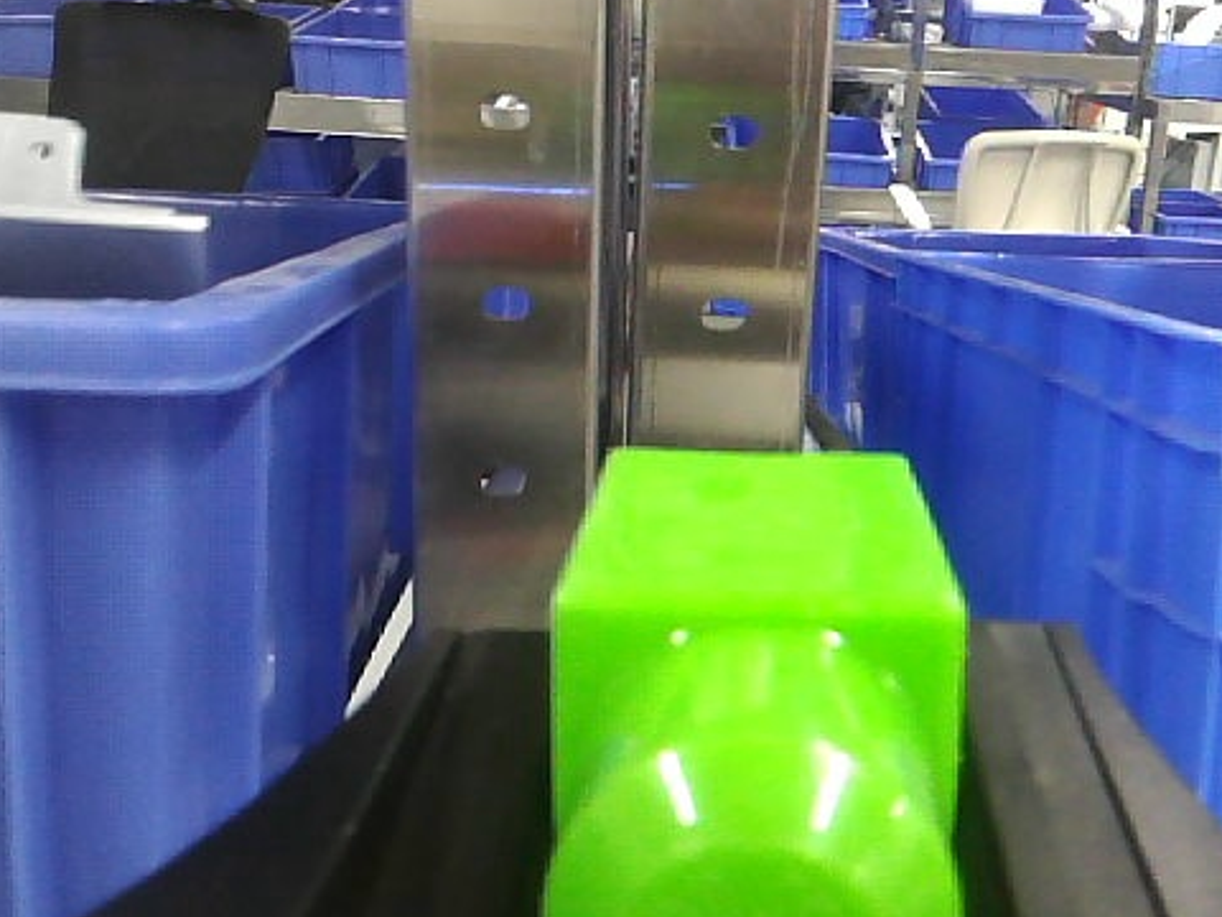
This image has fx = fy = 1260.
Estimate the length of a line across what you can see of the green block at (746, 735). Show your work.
Real size ≈ 2.9 cm
Opposite edges: (554, 732), (961, 739)
Size in the image = √((961 - 554)² + (739 - 732)²) = 407 px
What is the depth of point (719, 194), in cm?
31.4
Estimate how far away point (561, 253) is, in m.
0.31
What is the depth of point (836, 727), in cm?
8.3
